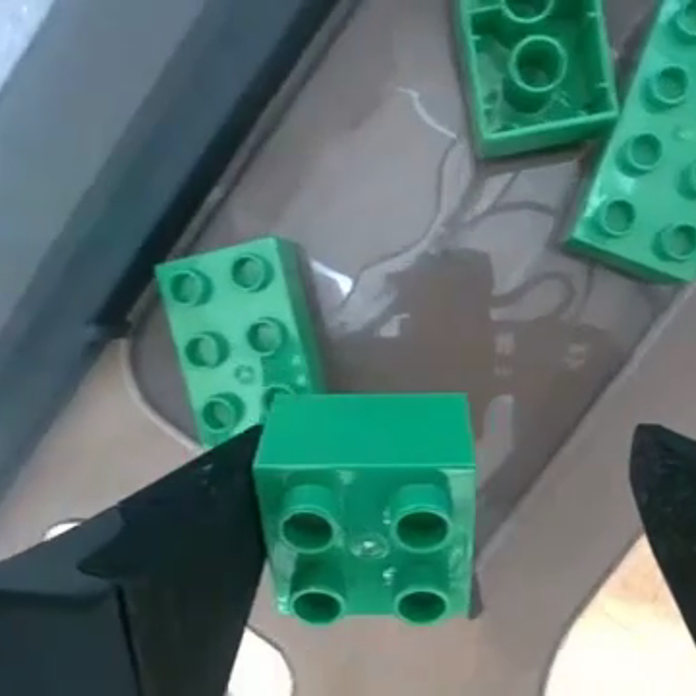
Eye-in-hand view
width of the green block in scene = 31 mm
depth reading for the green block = 92 mm
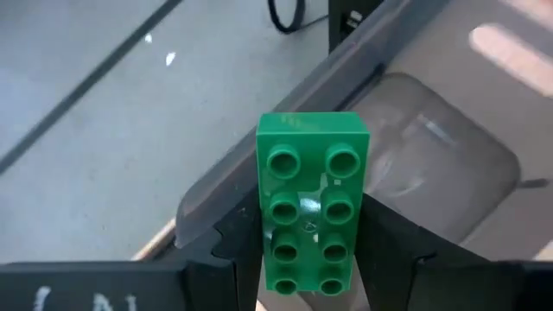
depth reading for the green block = 90 mm
